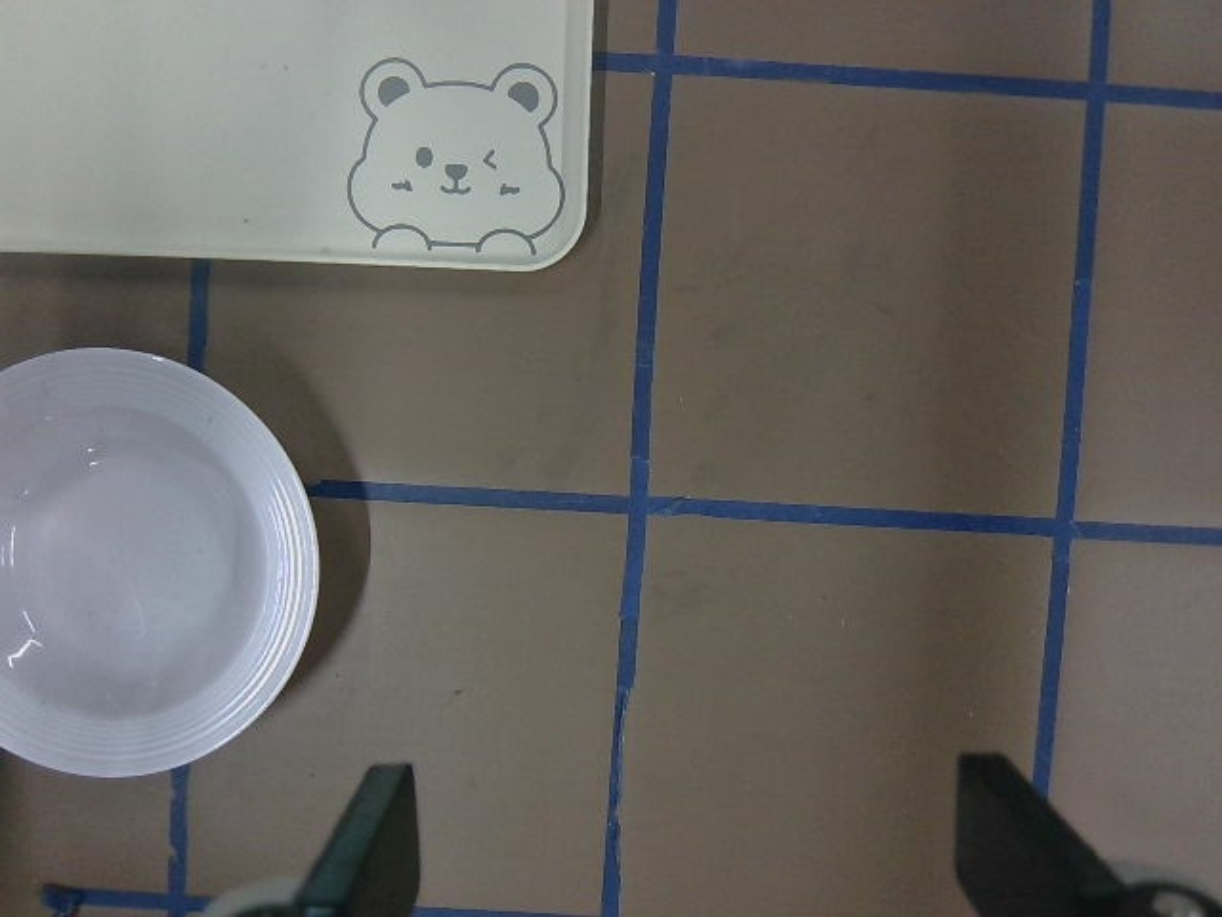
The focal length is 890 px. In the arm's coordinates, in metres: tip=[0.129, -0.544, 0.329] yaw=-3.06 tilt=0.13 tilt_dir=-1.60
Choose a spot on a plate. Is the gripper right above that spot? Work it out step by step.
Plate: pixel (159, 543)
Going straight down, the gripper lands at: (631, 571)
Gap right in the image ~ -0.257 m
Gap up in the image ~ 0.022 m
Image right, in the arm's axes = (cos(yaw), sin(yaw)) = (cos(-3.06), sin(-3.06)) = (-0.997, -0.082)
Image up, in the arm's axes = (-sin(yaw), cos(yaw)) = (0.082, -0.997)
Move = gap right * image right + gap up * image up = -0.257 * (-0.997, -0.082) + 0.022 * (0.082, -0.997) = (0.258, -0.001) m
Target = tip + move = (0.129, -0.544) + (0.258, -0.001) = (0.387, -0.545) m
Distance to move = sqrt(0.258**2 + (-0.001)**2) = 0.258 m
Lined up (within 0.02 m)? 0.258 >= 0.02, so no
